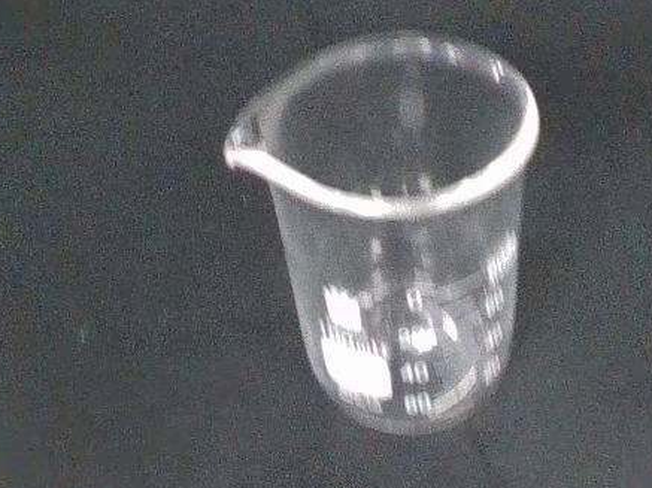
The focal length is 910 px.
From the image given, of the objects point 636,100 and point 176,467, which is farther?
point 636,100

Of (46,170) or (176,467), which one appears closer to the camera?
(176,467)

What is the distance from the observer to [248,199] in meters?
0.274

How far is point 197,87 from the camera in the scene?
315mm

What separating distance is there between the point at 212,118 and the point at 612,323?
0.146 metres

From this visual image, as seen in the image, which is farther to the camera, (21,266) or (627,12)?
(627,12)

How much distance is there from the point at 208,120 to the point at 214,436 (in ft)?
0.398

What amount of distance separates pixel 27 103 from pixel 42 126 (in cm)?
1.5

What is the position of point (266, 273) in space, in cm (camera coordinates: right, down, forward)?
(-1.7, 0.8, 25.3)

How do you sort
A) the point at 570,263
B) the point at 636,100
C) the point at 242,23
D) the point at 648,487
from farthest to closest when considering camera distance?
the point at 242,23 > the point at 636,100 > the point at 570,263 > the point at 648,487

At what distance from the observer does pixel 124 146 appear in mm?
297

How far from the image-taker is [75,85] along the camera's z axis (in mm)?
323

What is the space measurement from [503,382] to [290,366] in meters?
0.053

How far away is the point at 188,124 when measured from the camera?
0.302 meters

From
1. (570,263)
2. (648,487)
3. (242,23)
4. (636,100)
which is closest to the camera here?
(648,487)

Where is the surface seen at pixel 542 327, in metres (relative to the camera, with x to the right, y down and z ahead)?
(0.055, 0.021, 0.230)

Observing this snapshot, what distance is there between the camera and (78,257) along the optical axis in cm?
26.5

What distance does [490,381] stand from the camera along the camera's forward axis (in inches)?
8.47

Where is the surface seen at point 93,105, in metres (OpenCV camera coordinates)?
(-0.080, -0.048, 0.314)

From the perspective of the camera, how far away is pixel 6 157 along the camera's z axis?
30.0 cm

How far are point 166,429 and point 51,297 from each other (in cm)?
5.9

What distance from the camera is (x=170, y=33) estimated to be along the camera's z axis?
13.35 inches

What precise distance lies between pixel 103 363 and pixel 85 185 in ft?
0.236
